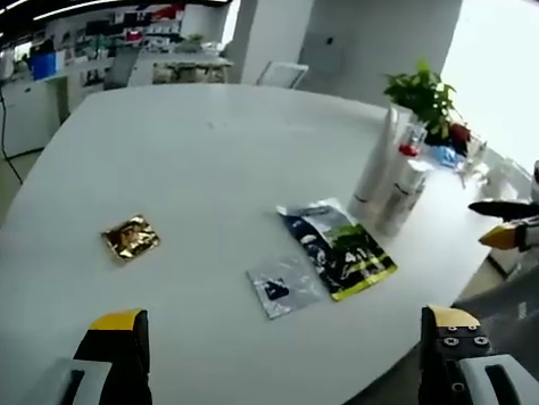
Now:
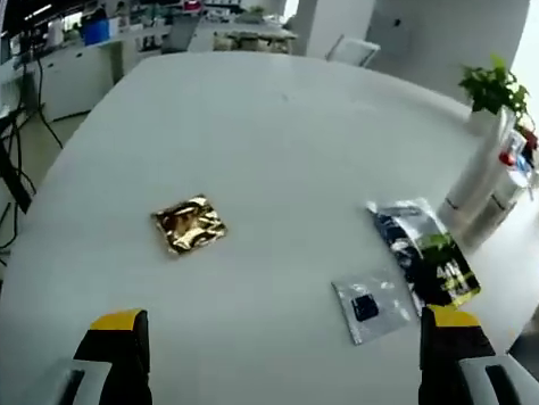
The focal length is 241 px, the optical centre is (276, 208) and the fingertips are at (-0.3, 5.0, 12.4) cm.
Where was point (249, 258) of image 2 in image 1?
[179, 260]
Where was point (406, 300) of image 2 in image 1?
[316, 282]
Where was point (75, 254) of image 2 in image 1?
[41, 270]
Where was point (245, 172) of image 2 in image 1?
[174, 193]
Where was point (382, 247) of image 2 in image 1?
[292, 241]
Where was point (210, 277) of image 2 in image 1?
[149, 276]
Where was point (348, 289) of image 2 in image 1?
[260, 276]
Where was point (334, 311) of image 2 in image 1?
[249, 294]
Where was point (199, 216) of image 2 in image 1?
[138, 231]
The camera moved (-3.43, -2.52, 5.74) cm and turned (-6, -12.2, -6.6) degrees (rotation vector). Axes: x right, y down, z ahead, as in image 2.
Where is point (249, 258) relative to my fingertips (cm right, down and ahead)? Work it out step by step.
Same point in image 1: (179, 260)
Lens distortion: small
Without the rotation = (179, 260) rotated by (6, 12.2, 6.6) degrees = (232, 224)
Disparity in y = 224 - 258 = -34 px
Pixels from centre = 224 - 208 = 16 px
Depth = (focal length · move down - pixels from centre · move ahead) / disparity = (241 · (-2.52) - 16 · 5.74) / (-34) = (-607.32 - 91.84) / (-34) = -699.16 / (-34) = 20.6 cm
Right of the camera ≈ -2.4 cm
Down from the camera ≈ 4.4 cm
Offset = (right, down, depth) - fingertips = (-2.4, 4.4, 20.6) - (-0.3, 5.0, 12.4) = (-2.1, -0.6, 8.2) cm
Is that point where the fingertips would close? no
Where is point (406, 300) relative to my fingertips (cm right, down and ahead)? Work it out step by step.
Same point in image 1: (316, 282)
Lens distortion: too large to triangulate
Depth by eye ≈ 19.8 cm
Right of the camera ≈ 12.6 cm
Down from the camera ≈ 9.0 cm
Offset = (right, down, depth) - fingertips = (12.6, 9.0, 19.8) - (-0.3, 5.0, 12.4) = (12.9, 4.0, 7.4) cm
Is that point where the fingertips would close? no
